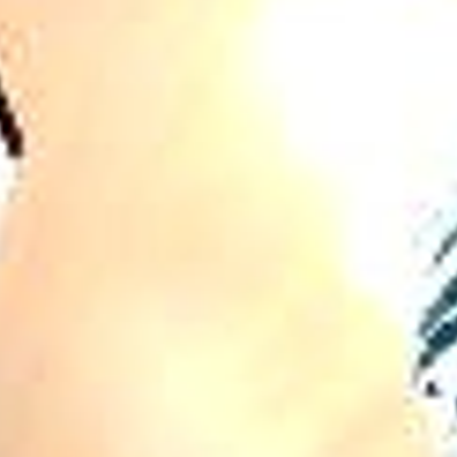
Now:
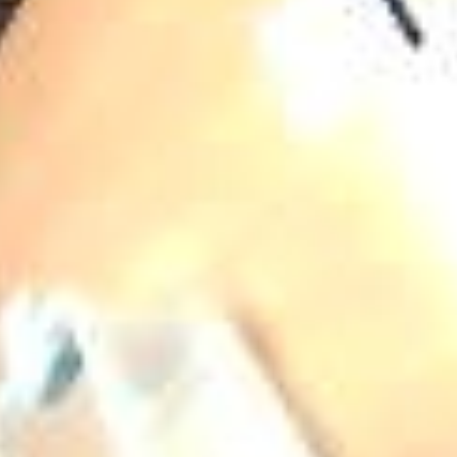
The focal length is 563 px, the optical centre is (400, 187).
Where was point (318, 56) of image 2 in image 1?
out of view
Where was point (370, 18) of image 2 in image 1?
out of view
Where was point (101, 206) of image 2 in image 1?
out of view
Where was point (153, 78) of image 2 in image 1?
out of view
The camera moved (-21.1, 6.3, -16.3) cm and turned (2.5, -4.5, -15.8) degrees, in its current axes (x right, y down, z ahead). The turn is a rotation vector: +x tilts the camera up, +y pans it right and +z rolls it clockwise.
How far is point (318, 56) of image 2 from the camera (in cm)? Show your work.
In image 1: out of view, so can't triangulate
Depth ≈ 54.0 cm
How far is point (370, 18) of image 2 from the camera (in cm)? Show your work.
In image 1: out of view, so can't triangulate
Depth ≈ 51.0 cm
